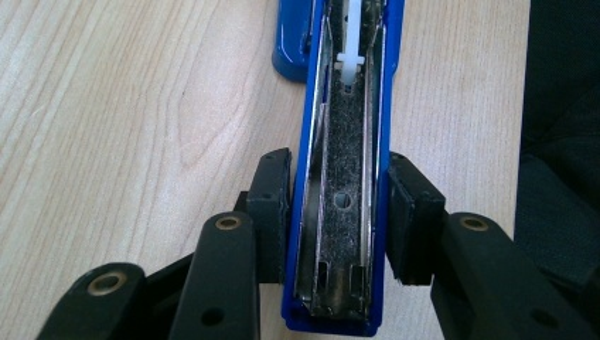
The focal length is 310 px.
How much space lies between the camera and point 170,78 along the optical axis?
4.69 inches

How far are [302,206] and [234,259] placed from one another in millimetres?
25

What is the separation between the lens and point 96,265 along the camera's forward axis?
10.3 cm

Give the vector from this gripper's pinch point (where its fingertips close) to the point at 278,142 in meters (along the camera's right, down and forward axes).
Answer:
(-0.018, -0.013, 0.006)

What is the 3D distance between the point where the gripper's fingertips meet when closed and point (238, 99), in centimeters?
4.5

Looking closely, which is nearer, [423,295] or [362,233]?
[362,233]

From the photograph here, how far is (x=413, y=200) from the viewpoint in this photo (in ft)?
0.23

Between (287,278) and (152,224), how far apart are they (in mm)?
59

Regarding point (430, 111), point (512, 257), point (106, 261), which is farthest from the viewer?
point (430, 111)

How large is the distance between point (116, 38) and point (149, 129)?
41mm

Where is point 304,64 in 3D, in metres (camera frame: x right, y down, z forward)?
(0.002, -0.038, 0.109)

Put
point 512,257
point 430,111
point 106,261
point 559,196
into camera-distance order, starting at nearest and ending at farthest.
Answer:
1. point 512,257
2. point 106,261
3. point 430,111
4. point 559,196

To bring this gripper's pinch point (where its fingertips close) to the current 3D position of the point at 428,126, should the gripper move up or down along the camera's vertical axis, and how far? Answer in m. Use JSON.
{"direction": "up", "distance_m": 0.020}

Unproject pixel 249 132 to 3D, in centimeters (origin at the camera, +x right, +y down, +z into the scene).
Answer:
(-1.9, -1.4, 11.7)

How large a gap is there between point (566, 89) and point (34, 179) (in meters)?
0.31

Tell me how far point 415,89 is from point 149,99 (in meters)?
0.11

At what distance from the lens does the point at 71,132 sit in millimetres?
111

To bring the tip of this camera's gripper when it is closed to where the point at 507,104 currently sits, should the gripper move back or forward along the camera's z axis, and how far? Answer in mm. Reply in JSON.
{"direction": "forward", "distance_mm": 19}

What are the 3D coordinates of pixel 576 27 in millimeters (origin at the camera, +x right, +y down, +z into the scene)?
(185, -96, 205)

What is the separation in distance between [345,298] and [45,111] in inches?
4.85

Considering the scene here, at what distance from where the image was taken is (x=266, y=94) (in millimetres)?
121

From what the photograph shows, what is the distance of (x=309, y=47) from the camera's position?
10.4 centimetres

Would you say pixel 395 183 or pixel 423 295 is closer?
pixel 395 183

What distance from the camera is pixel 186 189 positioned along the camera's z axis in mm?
111

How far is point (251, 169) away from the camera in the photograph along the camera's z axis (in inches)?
4.50

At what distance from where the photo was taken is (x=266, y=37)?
126 mm
